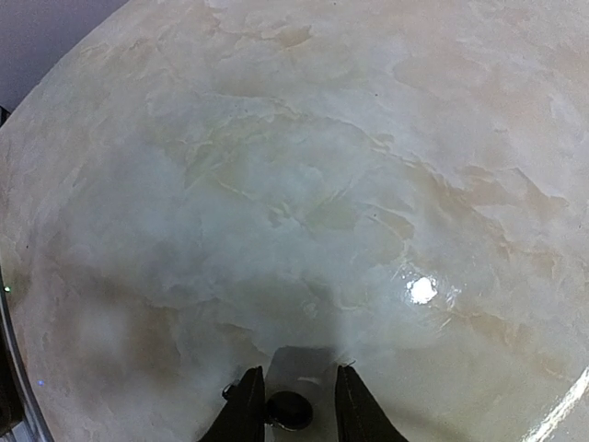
### I'd like the distance from the camera to pixel <493, 258>. Answer in mm.
98

### Estimate how far from the lens pixel <234, 408> is. Answer in mm.
68

### distance from camera to pixel <253, 201>? Answer in mm.
121

### In three-dimensional space, how far apart are pixel <358, 84> and pixel <234, 408>? Answer in mm.
130

